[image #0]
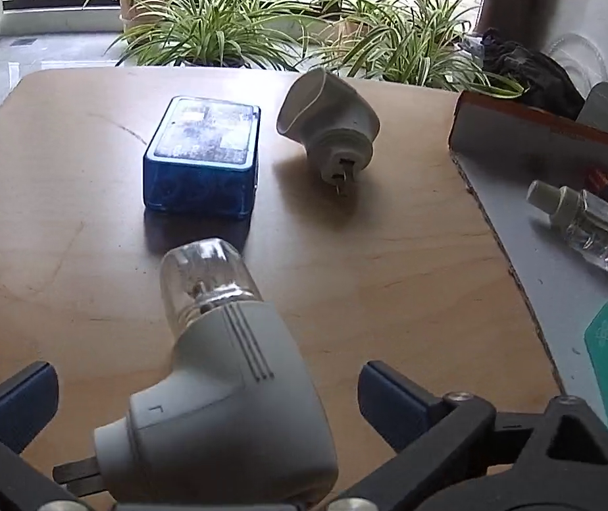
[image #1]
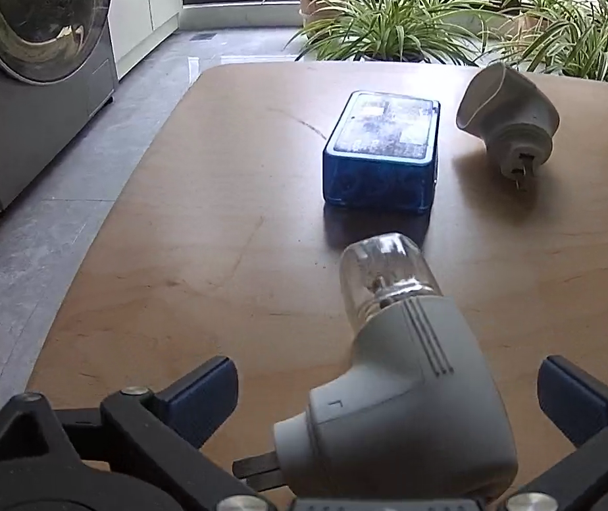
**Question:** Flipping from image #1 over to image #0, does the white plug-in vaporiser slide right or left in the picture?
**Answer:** left

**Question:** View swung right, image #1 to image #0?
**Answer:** yes

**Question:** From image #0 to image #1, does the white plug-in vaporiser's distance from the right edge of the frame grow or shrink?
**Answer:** shrink

